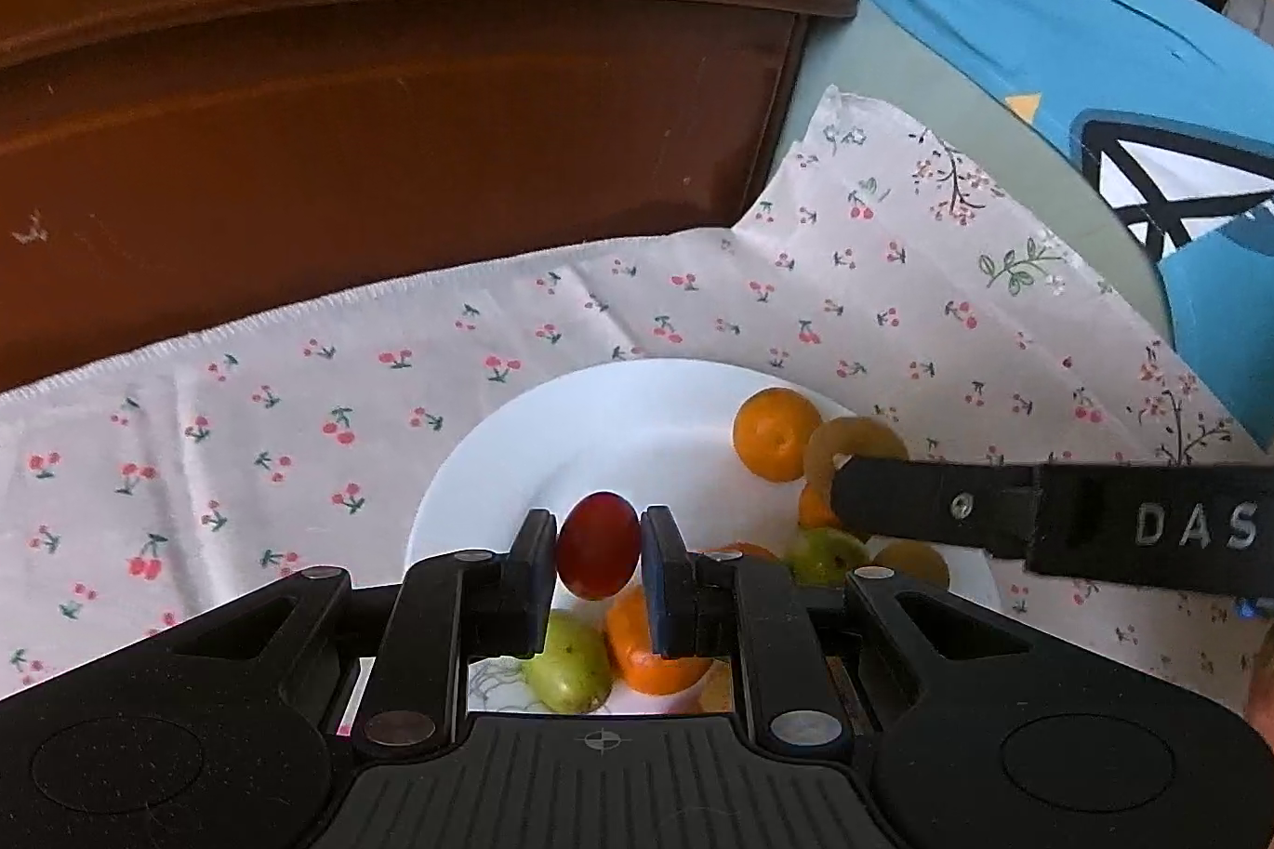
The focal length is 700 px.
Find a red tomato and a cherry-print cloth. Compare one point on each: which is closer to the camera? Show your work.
Red tomato: at (601, 531), depth ≈ 14.9 cm
Cherry-print cloth: at (53, 523), depth ≈ 18.5 cm
Compare the depths: 14.9 < 18.5
Closer to the camera: red tomato
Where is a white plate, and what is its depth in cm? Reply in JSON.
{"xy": [642, 431], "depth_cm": 26.5}
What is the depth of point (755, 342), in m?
0.331
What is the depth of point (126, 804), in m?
0.039
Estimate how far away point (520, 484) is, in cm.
23.3
